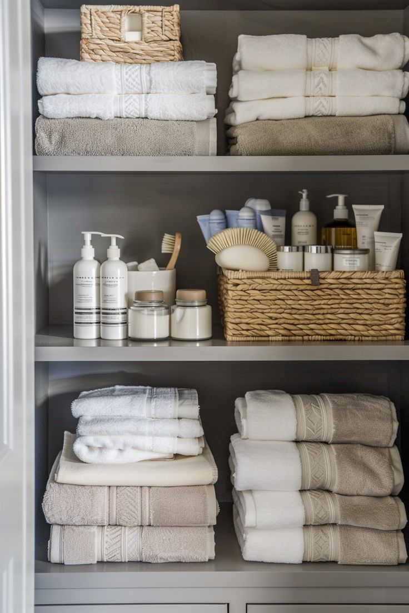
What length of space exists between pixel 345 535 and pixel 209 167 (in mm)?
776

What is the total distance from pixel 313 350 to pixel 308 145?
414mm

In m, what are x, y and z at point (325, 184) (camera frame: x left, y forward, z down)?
(-0.29, 1.53, -0.29)

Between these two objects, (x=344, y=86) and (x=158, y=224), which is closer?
(x=344, y=86)

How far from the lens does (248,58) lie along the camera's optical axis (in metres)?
1.31

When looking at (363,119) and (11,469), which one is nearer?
(11,469)

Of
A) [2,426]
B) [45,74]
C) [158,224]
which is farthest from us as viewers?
[158,224]

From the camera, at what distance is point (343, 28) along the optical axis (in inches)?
58.7

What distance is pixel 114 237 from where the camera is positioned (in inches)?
51.7

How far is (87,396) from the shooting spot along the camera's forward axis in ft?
4.62

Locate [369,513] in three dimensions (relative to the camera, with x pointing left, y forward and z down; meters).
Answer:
(-0.33, 1.27, 0.41)

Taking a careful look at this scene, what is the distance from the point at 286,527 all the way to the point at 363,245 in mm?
602

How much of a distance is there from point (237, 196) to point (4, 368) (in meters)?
0.72

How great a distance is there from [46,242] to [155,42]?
52cm

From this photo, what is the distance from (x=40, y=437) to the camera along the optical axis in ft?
4.65

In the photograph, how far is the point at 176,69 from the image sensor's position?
1.27m

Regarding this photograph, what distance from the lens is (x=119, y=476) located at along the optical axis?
127cm

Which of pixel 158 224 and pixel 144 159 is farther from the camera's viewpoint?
pixel 158 224

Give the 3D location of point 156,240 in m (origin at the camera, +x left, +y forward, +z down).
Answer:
(0.11, 1.53, -0.16)

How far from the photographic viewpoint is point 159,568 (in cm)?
123

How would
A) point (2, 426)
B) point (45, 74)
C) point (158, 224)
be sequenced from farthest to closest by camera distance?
point (158, 224) → point (45, 74) → point (2, 426)

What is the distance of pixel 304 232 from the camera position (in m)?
1.41

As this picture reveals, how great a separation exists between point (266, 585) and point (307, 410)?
13.8 inches
